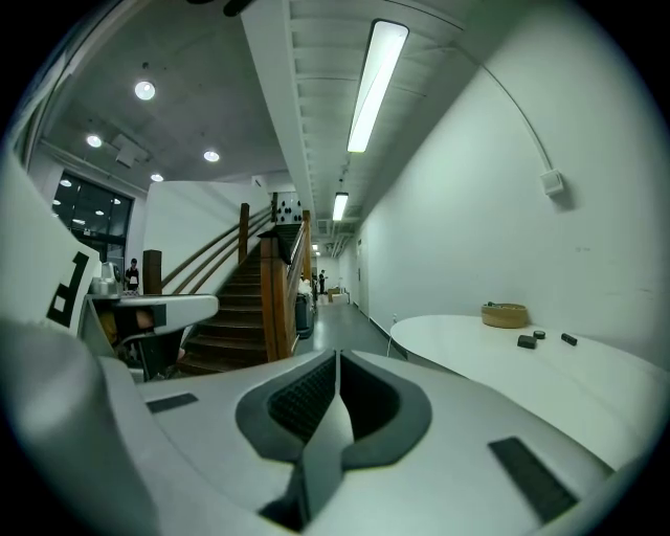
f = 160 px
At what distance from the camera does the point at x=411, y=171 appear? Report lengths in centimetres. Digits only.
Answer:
141.2
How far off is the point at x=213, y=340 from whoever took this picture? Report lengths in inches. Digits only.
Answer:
59.0
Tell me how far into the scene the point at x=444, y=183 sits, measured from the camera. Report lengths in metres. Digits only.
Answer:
0.979
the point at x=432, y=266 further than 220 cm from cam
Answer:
No
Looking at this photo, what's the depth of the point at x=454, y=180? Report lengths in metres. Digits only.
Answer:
0.869
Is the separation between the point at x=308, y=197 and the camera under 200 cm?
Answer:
No
